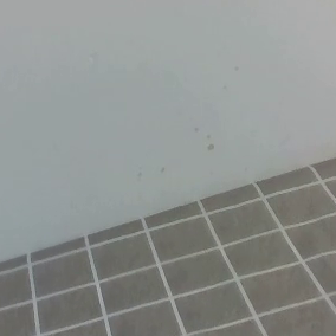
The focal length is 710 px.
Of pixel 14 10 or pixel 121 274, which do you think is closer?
pixel 14 10

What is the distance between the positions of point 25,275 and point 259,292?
0.19 meters

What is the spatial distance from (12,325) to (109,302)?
75mm

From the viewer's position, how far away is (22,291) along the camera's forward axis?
1.831ft

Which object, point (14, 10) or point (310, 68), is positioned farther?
point (310, 68)

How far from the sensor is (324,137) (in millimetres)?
615

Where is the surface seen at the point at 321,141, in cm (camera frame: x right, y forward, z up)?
(12.9, 61.6, 2.2)

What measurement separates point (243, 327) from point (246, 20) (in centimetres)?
21.8

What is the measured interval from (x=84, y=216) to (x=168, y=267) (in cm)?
8.8

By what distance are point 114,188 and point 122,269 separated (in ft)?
0.22

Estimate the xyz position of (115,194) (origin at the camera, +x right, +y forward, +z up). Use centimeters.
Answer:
(-4.3, 58.7, -2.2)

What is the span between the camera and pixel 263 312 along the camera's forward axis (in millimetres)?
493

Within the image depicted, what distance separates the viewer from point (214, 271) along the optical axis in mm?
539

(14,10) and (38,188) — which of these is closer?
(14,10)

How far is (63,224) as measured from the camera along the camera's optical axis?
23.20 inches

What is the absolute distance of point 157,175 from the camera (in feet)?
1.93

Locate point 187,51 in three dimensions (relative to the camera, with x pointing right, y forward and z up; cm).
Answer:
(1.4, 52.6, 8.5)

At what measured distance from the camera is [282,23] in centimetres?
53.6

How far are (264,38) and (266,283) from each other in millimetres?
180

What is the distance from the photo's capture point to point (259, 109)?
1.893 ft

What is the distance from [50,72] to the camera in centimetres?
50.4
